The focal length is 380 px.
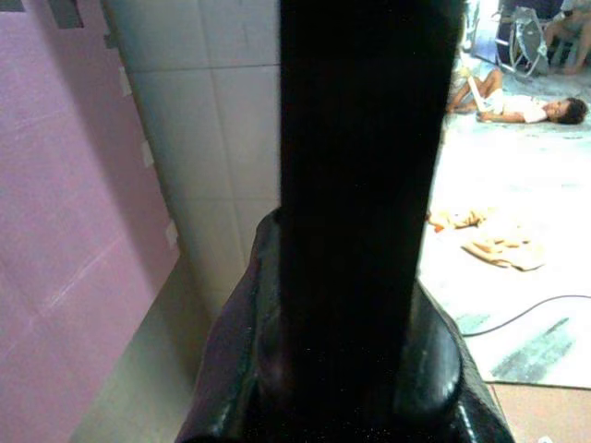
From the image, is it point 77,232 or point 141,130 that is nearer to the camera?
point 77,232

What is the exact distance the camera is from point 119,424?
459 millimetres

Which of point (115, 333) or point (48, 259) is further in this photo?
point (115, 333)

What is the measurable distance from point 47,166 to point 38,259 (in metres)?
0.09

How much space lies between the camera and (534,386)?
87.4 cm

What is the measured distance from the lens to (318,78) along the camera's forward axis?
56mm

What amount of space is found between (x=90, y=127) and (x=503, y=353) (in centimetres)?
101.7

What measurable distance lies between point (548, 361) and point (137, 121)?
1051 mm

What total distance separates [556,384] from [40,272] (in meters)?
1.05

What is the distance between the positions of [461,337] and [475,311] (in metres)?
1.12

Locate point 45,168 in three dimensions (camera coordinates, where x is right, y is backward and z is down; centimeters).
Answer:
(-24.4, -36.5, -5.0)

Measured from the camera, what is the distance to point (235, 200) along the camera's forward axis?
0.71m

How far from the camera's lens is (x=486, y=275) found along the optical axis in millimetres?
1169

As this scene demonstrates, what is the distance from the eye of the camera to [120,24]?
1.910 feet

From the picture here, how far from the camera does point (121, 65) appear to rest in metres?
0.52

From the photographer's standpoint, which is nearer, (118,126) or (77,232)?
(77,232)

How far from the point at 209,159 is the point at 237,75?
0.521ft

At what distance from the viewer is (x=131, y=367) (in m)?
0.49

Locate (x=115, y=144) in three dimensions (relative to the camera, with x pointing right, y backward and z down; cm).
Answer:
(-23.5, -48.7, -9.8)

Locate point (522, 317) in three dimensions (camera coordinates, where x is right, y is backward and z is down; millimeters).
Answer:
(618, -1027, 270)

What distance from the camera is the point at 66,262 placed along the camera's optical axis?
381 mm

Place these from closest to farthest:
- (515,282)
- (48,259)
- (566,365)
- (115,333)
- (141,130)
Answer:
(48,259) < (115,333) < (141,130) < (566,365) < (515,282)

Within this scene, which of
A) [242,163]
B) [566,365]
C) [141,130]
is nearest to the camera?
[141,130]
